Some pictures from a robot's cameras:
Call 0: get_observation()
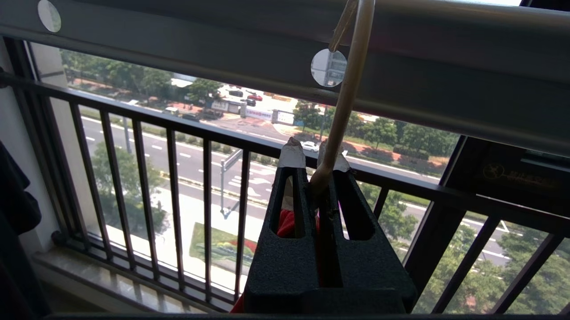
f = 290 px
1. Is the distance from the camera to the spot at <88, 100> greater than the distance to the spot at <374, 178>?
Yes.
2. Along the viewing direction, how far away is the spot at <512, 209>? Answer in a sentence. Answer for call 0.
The camera is 0.552 metres from the spot at <512, 209>.
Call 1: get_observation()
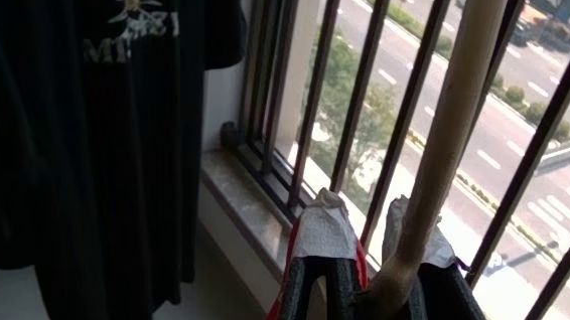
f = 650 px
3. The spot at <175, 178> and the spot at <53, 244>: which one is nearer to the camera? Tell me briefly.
The spot at <53, 244>.
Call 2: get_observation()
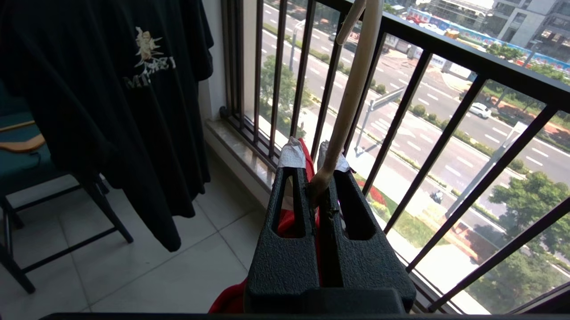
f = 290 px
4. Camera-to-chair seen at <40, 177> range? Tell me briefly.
0.855 metres from the camera.
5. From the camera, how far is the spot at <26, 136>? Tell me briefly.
0.876 metres.
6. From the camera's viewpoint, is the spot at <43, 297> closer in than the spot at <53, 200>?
Yes.
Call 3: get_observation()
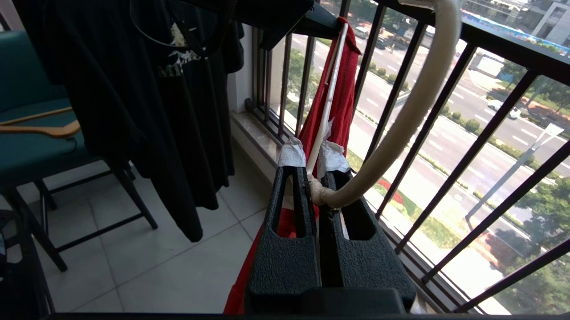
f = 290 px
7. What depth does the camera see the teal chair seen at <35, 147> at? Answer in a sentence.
I'd estimate 0.841 metres.
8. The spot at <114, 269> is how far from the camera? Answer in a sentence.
I'd estimate 1.162 metres.
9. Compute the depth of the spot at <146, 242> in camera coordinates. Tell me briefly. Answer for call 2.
Estimated at 1.253 metres.
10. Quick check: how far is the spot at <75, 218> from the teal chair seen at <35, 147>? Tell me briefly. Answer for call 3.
Around 0.572 metres.
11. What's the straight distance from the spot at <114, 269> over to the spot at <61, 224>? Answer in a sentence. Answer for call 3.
That's roughly 0.349 metres.
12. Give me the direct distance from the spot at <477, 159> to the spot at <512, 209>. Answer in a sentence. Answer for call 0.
The distance is about 0.118 metres.
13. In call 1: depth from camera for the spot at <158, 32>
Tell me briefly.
Estimated at 0.723 metres.
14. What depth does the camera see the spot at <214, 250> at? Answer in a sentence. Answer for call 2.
It's about 1.244 metres away.
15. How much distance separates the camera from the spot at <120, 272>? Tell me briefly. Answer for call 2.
Roughly 1.165 metres from the viewpoint.
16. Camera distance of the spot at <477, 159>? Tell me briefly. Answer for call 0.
Roughly 0.550 metres from the viewpoint.
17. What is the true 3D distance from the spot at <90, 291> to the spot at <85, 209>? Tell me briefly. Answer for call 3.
Straight line: 0.393 metres.
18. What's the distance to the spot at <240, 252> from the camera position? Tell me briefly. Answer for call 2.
1.246 metres or so.
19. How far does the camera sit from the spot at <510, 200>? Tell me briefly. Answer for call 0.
About 0.564 metres.
